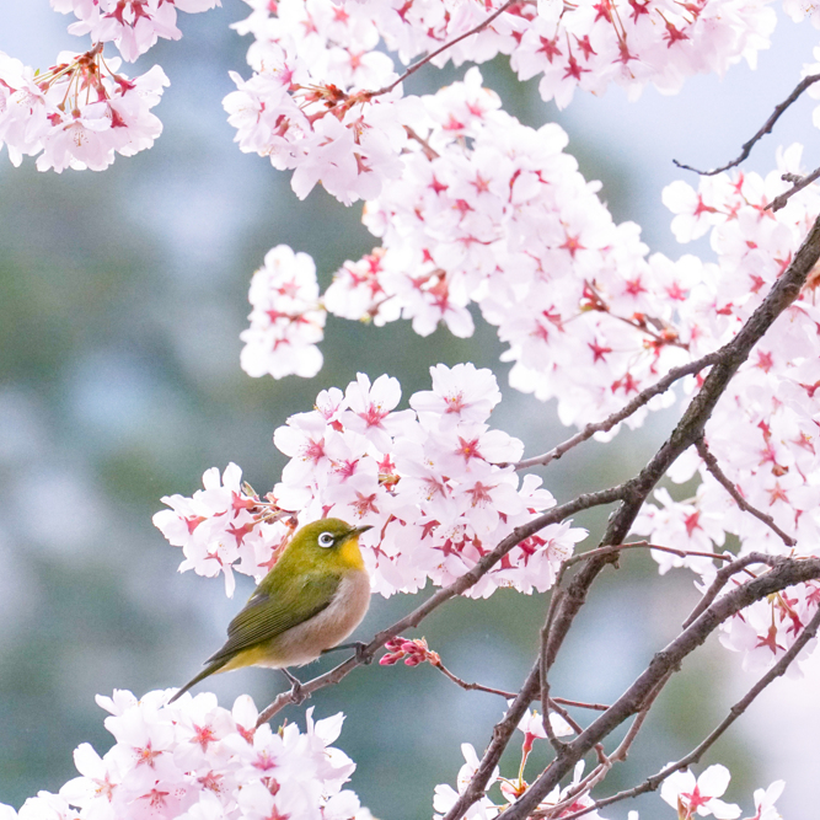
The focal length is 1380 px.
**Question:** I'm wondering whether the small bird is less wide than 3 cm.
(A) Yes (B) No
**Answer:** B

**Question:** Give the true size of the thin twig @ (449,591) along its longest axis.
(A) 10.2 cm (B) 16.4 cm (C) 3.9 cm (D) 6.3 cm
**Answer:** B

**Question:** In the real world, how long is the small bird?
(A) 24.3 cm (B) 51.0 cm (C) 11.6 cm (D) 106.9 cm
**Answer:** C

